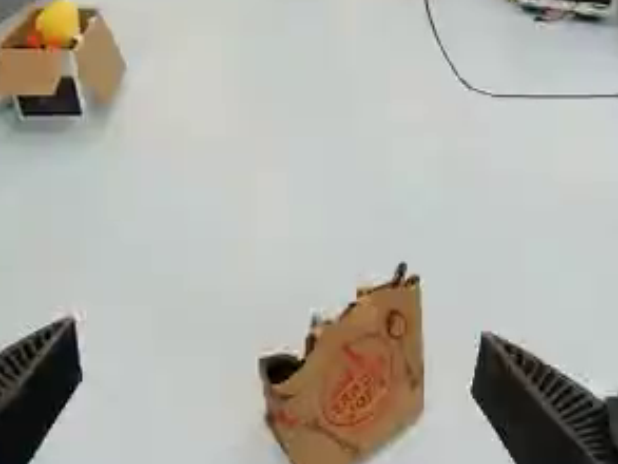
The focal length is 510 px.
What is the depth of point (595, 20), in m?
2.963
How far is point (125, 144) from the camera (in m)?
1.790
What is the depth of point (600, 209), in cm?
158.5
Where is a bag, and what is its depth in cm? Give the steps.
Position in the image: (336, 403)
Opposite edges: (274, 432), (420, 335)
Span in the image = √((420 − 274)² + (432 − 335)²) = 175 px
Actual span ≈ 32.7 cm
Depth = focal length × actual span ÷ span in the image = 510 × 32.7 ÷ 175 = 95.3 cm
